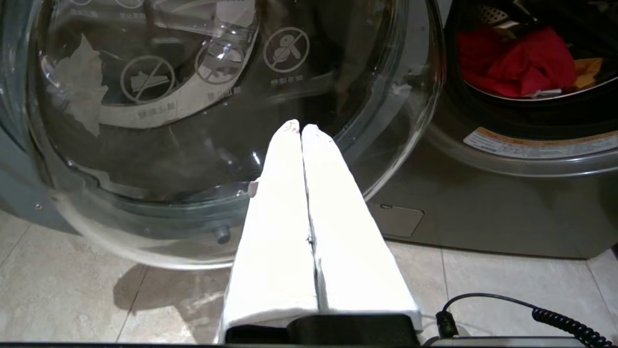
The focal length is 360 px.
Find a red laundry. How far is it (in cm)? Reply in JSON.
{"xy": [521, 67], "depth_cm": 64.3}
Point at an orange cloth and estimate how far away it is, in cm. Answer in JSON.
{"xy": [587, 66], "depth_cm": 64.7}
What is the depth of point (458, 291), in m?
0.765
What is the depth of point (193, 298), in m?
0.785
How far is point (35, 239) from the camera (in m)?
0.907
